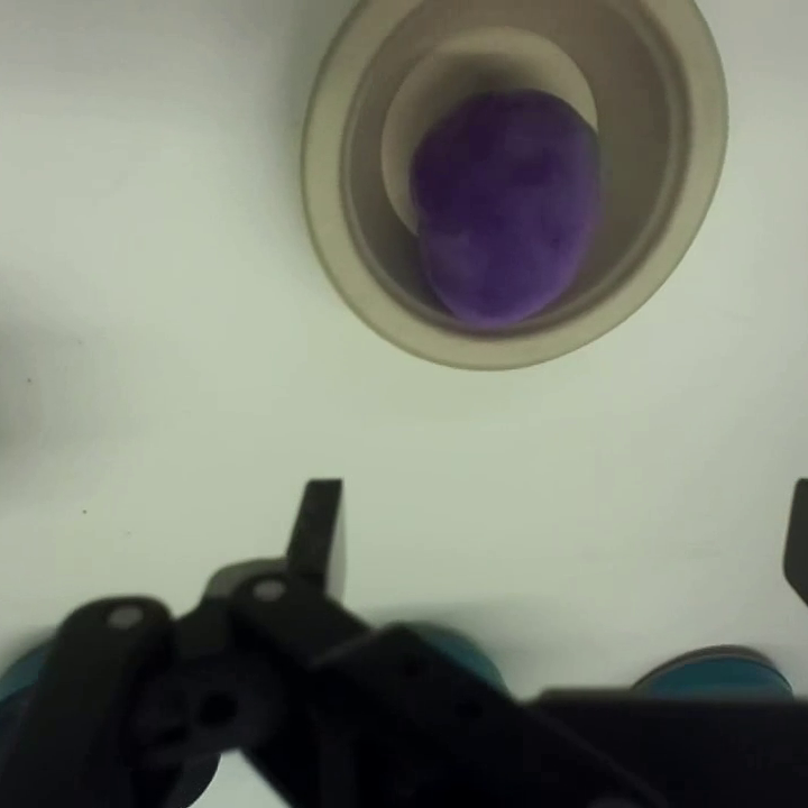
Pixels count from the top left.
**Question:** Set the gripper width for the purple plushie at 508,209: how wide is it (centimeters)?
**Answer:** 6.3

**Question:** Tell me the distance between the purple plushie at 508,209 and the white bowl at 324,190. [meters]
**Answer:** 0.063

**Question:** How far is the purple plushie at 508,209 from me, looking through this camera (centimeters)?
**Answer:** 26.9

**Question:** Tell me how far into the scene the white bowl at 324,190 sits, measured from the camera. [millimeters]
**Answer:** 282

